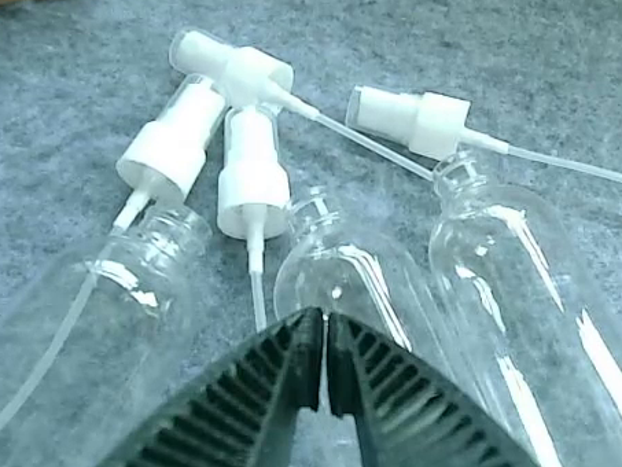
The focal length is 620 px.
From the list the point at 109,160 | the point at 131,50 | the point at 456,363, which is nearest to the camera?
the point at 456,363

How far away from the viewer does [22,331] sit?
0.18m

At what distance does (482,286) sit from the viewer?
0.648 ft

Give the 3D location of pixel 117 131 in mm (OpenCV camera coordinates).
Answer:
(-66, -35, 217)

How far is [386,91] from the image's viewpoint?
234 mm

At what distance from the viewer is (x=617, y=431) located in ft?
0.58

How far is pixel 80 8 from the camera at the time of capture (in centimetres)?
24.5

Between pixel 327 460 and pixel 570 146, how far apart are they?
0.481 feet

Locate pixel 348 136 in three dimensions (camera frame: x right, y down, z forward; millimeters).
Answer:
(13, -35, 223)

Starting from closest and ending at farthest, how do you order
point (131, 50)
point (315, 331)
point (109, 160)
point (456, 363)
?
point (315, 331)
point (456, 363)
point (109, 160)
point (131, 50)

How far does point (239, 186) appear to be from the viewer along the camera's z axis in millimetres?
190

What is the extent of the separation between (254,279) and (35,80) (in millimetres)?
111

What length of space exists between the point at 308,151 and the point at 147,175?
0.182 feet

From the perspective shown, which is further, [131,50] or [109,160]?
[131,50]

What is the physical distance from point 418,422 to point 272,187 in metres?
0.11

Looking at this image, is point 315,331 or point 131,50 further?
point 131,50

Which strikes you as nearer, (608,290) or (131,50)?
(608,290)

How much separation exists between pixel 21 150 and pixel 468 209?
147mm

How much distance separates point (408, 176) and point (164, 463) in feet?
0.49

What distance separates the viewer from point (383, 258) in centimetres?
20.0

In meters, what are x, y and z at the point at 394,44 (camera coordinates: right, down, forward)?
(0.034, -0.078, 0.249)

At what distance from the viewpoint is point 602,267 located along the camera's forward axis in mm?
204

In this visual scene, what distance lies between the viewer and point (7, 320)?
18.4cm
